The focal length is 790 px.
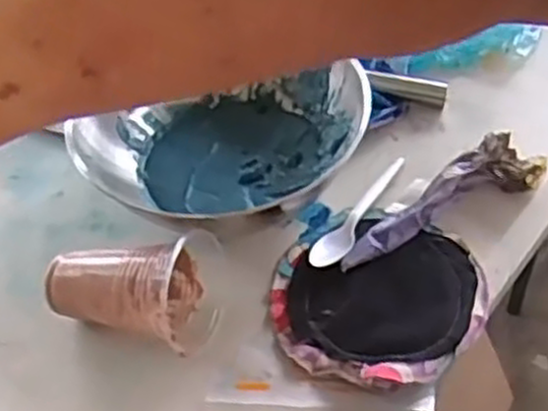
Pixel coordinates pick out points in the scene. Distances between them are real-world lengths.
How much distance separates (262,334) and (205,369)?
5.4 cm

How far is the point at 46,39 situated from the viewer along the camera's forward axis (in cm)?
18.3

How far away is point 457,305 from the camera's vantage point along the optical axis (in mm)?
599

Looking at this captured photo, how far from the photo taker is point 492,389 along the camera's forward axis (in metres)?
1.14

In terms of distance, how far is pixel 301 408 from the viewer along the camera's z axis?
0.57 metres

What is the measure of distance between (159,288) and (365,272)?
16.2 centimetres

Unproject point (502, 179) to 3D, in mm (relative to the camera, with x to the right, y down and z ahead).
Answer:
(199, -23, 671)

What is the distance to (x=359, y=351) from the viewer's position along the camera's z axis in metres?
0.59

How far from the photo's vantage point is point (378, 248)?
0.64 metres

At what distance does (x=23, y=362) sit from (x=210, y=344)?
145mm

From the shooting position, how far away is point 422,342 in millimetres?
584

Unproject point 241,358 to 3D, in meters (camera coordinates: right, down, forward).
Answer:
(-0.023, 0.117, 0.608)

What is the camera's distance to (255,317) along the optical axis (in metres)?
0.64

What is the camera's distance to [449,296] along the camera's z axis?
1.983 ft

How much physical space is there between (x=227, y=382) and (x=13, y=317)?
0.642 feet

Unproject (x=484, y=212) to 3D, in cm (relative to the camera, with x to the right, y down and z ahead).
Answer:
(18.2, 0.7, 66.8)
